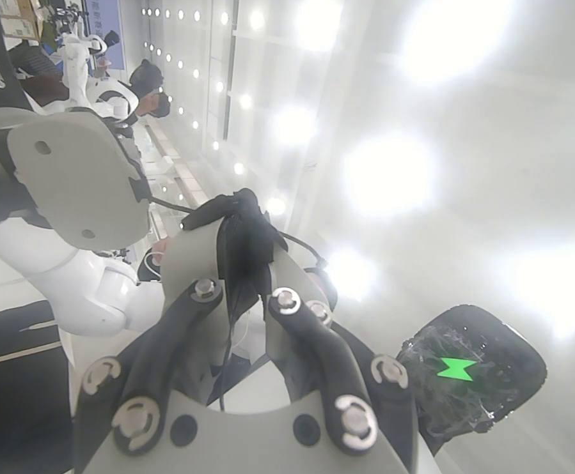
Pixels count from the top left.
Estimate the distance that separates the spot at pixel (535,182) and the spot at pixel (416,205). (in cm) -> Around 110.7 centimetres.
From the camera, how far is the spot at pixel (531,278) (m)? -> Around 3.455 metres.
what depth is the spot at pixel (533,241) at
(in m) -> Around 3.357 metres.
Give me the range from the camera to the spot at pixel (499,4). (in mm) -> Around 3049 millimetres.
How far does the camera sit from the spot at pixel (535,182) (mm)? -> Around 3213 millimetres.
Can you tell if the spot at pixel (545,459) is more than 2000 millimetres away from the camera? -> Yes.
